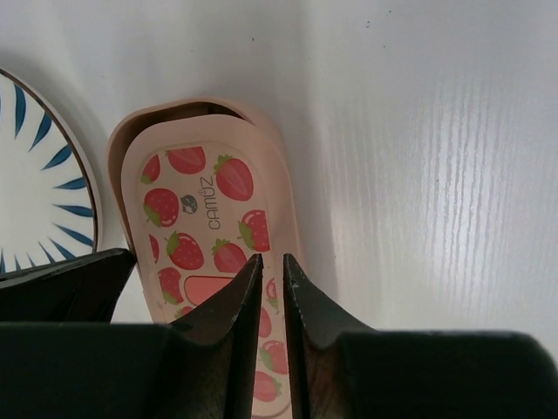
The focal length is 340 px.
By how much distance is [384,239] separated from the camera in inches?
8.38

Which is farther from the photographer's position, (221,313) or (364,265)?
(364,265)

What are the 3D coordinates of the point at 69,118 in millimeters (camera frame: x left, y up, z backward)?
(149, 67, -240)

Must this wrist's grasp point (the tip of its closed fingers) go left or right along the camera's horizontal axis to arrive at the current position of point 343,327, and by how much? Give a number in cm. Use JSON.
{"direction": "right", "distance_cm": 1.8}

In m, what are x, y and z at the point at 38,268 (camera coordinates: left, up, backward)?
(0.119, -0.028, -0.167)

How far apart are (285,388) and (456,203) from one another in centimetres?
14.5

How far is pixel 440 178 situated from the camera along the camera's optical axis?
19.5 cm

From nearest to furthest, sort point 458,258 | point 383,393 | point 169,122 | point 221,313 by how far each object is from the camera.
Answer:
point 383,393, point 221,313, point 169,122, point 458,258

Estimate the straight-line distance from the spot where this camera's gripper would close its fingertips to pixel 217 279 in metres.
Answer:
0.049

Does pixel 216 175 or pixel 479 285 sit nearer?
pixel 216 175

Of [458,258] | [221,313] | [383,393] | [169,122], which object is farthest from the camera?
[458,258]

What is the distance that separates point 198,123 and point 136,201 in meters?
0.059

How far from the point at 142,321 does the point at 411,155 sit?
241mm

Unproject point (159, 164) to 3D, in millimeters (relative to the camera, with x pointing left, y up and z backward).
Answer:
(61, 25, -174)

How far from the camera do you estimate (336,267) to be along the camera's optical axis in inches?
8.91

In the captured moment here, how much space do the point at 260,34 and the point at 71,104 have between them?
0.143m

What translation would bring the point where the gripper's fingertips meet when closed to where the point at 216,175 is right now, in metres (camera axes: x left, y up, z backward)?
(0.026, 0.038, -0.017)

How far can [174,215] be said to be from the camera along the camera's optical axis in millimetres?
181

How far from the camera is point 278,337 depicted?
0.184 m

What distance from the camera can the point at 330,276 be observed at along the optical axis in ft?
0.753

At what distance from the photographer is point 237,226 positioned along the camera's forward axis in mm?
171

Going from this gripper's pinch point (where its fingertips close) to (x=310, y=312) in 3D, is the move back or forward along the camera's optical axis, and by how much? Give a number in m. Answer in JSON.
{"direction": "back", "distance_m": 0.063}

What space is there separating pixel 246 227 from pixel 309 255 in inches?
2.86

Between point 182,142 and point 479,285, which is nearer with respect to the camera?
point 182,142

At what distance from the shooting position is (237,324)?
0.255 feet

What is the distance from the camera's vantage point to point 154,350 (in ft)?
0.107

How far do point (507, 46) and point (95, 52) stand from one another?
241 mm
